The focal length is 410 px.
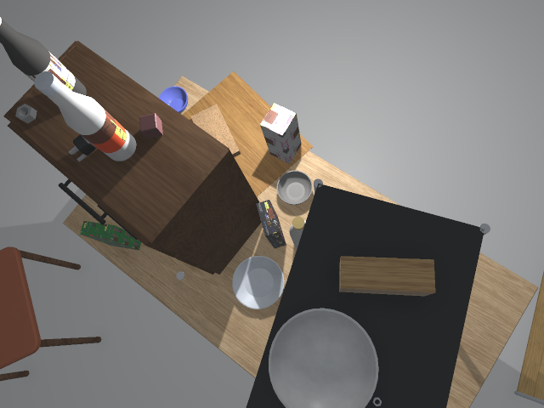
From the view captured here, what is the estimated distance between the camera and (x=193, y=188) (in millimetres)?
762

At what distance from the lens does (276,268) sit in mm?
1168

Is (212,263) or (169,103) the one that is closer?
(212,263)

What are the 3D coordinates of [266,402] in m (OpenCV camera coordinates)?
(-0.007, 0.267, 0.553)

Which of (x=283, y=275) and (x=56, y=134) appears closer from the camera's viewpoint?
(x=56, y=134)

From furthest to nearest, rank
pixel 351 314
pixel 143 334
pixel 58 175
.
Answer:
pixel 58 175 > pixel 143 334 > pixel 351 314

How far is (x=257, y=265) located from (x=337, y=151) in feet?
3.439

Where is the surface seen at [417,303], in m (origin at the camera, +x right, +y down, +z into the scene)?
(0.199, 0.135, 0.563)

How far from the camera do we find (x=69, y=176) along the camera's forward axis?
0.817m

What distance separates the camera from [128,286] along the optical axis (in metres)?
2.016

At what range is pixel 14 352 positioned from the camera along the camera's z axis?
152.4 centimetres

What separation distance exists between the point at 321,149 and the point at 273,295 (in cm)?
109.7

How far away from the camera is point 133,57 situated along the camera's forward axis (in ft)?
7.877

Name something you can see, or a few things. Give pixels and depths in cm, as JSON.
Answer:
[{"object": "bowl", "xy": [323, 361], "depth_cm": 55.4}, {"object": "box", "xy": [270, 223], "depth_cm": 103.9}, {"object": "block", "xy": [150, 126], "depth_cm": 77.4}]

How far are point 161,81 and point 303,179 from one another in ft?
4.761

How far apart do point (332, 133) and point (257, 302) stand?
118.6cm

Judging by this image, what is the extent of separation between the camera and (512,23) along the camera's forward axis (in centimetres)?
213.5

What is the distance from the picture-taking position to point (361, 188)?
1219 mm
